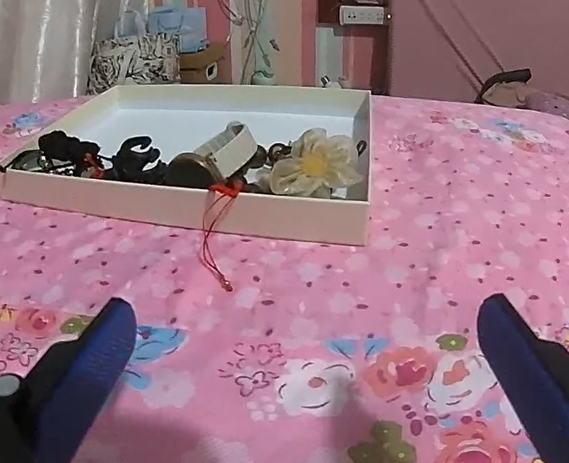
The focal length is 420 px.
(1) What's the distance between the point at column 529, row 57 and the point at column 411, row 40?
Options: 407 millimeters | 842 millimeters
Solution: 407 millimeters
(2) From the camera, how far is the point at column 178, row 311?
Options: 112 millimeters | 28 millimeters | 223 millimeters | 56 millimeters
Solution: 223 millimeters
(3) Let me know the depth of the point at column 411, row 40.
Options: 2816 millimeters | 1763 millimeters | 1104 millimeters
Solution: 1104 millimeters
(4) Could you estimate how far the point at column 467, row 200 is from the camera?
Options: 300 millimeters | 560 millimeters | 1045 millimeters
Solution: 300 millimeters
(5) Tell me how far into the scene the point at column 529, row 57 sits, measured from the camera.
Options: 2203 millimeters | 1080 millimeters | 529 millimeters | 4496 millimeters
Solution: 1080 millimeters
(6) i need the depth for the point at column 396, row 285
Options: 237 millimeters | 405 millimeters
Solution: 237 millimeters
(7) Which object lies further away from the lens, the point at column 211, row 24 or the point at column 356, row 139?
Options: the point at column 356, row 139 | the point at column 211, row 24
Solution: the point at column 211, row 24
